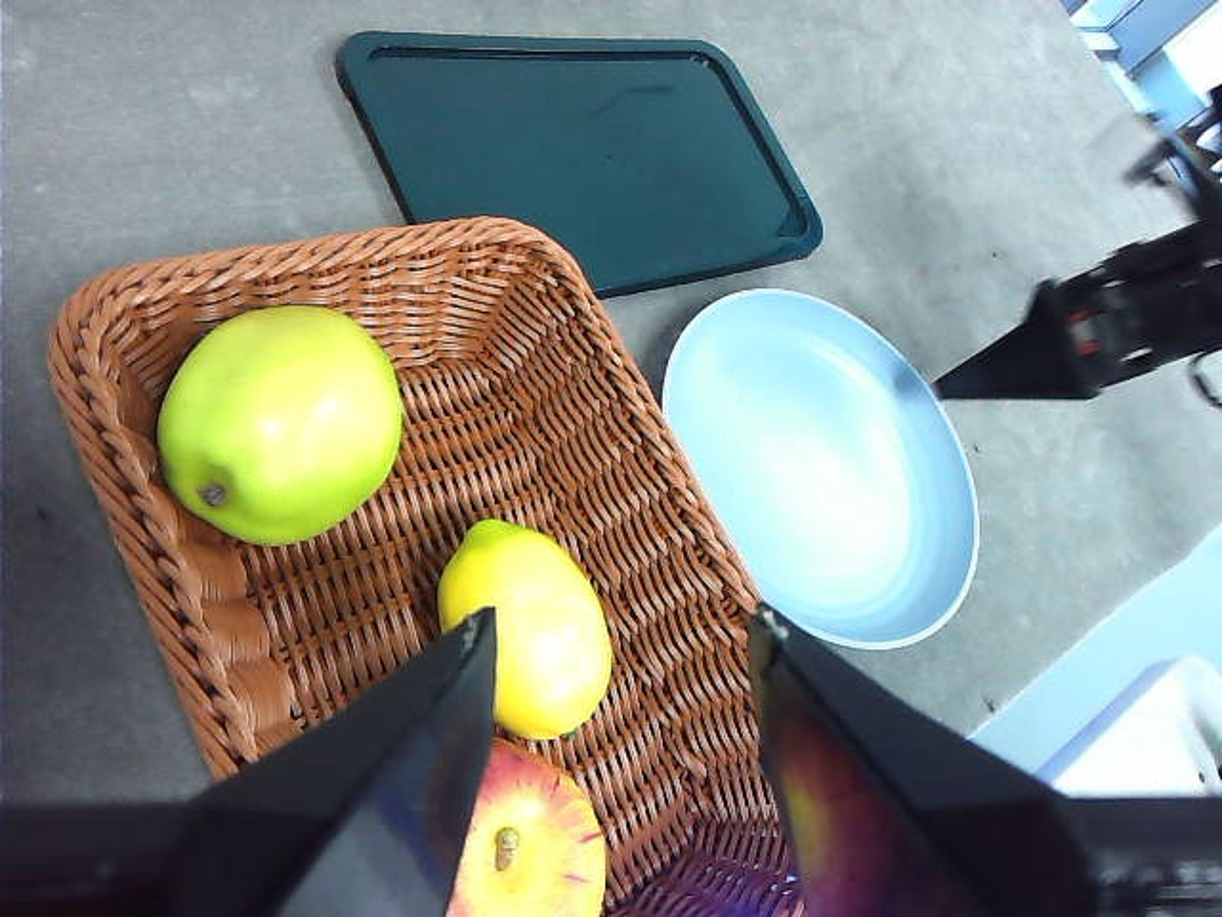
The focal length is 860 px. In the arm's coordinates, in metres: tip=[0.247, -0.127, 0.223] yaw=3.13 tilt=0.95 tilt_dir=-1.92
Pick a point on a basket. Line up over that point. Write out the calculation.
Basket: at (537, 428)
Spot straight below the gripper: (361, 819)
Offset right in the image ≈ 0.048 m
Offset up in the image ≈ 0.161 m
Image right, in the arm's axes = (cos(yaw), sin(yaw)) = (cos(3.13), sin(3.13)) = (-1.000, 0.012)
Image up, in the arm's axes = (-sin(yaw), cos(yaw)) = (-0.012, -1.000)
Move = offset right · image right + offset up · image up = 0.048 · (-1.000, 0.012) + 0.161 · (-0.012, -1.000) = (-0.050, -0.160) m
New position = tip + move = (0.247, -0.127) + (-0.050, -0.160) = (0.197, -0.287) m
Distance to move = √((-0.050)² + (-0.160)²) = 0.168 m
Lined up to begin with (within 0.02 m)? 0.168 ≥ 0.02, so no
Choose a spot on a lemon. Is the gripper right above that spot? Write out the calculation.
Lemon: at (554, 644)
Spot straight below the gripper: (361, 819)
Offset right in the image ≈ 0.044 m
Offset up in the image ≈ 0.050 m
Image right, in the arm's axes = (cos(yaw), sin(yaw)) = (cos(3.13), sin(3.13)) = (-1.000, 0.012)
Image up, in the arm's axes = (-sin(yaw), cos(yaw)) = (-0.012, -1.000)
Move = offset right · image right + offset up · image up = 0.044 · (-1.000, 0.012) + 0.050 · (-0.012, -1.000) = (-0.045, -0.049) m
New position = tip + move = (0.247, -0.127) + (-0.045, -0.049) = (0.202, -0.176) m
Distance to move = √((-0.045)² + (-0.049)²) = 0.067 m
Lined up (within 0.02 m)? 0.067 ≥ 0.02, so no
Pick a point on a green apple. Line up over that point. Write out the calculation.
Green apple: at (281, 409)
Spot straight below the gripper: (361, 819)
Offset right in the image ≈ -0.055 m
Offset up in the image ≈ 0.104 m
Image right, in the arm's axes = (cos(yaw), sin(yaw)) = (cos(3.13), sin(3.13)) = (-1.000, 0.012)
Image up, in the arm's axes = (-sin(yaw), cos(yaw)) = (-0.012, -1.000)
Move = offset right · image right + offset up · image up = -0.055 · (-1.000, 0.012) + 0.104 · (-0.012, -1.000) = (0.054, -0.105) m
New position = tip + move = (0.247, -0.127) + (0.054, -0.105) = (0.301, -0.232) m
Distance to move = √(0.054² + (-0.105)²) = 0.118 m
Lined up to begin with (within 0.02 m)? 0.118 ≥ 0.02, so no
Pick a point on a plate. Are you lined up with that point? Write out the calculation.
Plate: at (821, 444)
Spot straight below the gripper: (361, 819)
Offset right in the image ≈ 0.225 m
Offset up in the image ≈ 0.208 m
Image right, in the arm's axes = (cos(yaw), sin(yaw)) = (cos(3.13), sin(3.13)) = (-1.000, 0.012)
Image up, in the arm's axes = (-sin(yaw), cos(yaw)) = (-0.012, -1.000)
Move = offset right · image right + offset up · image up = 0.225 · (-1.000, 0.012) + 0.208 · (-0.012, -1.000) = (-0.227, -0.205) m
New position = tip + move = (0.247, -0.127) + (-0.227, -0.205) = (0.020, -0.332) m
Distance to move = √((-0.227)² + (-0.205)²) = 0.306 m
Lined up (within 0.02 m)? 0.306 ≥ 0.02, so no
